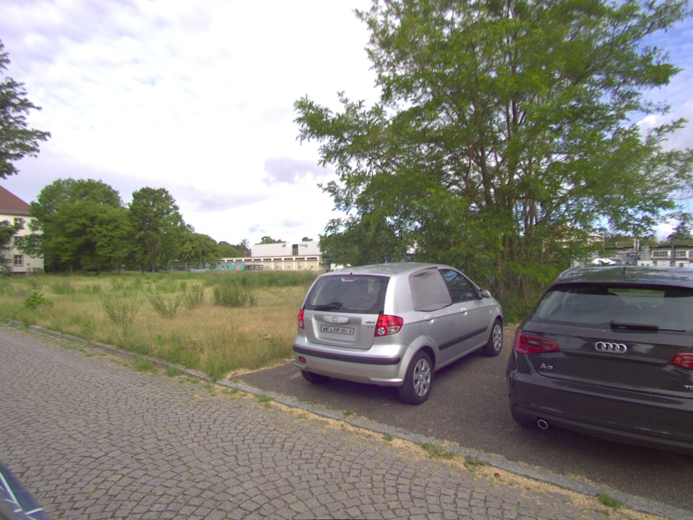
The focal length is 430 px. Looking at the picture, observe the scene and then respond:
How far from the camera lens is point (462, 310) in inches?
210

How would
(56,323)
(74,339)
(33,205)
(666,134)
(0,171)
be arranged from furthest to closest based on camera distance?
(33,205) > (0,171) > (56,323) > (74,339) > (666,134)

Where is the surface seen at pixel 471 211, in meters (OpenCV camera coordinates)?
(2.45, -0.93, 8.52)

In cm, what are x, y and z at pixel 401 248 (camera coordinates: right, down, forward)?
(121, -23, 957)

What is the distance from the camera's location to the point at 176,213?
186ft

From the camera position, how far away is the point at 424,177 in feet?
29.1

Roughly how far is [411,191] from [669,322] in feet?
19.6

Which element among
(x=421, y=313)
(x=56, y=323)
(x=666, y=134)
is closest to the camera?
(x=421, y=313)

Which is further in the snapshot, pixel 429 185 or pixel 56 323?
pixel 56 323

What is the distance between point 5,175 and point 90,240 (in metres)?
12.4

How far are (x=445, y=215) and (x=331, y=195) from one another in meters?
5.05

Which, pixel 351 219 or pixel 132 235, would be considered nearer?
pixel 351 219

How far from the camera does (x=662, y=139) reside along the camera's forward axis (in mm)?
7659

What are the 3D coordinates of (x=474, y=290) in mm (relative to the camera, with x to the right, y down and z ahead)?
(1836, 420, 6234)

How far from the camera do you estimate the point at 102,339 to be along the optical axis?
28.3 feet

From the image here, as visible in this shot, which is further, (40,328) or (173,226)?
(173,226)

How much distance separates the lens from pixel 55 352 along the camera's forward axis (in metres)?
7.68

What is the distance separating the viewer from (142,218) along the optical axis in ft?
175

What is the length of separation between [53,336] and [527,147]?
427 inches

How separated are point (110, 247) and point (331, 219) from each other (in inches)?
2361

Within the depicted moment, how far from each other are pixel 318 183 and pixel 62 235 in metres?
65.1

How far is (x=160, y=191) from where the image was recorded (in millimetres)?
55855

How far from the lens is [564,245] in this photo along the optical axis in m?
15.4
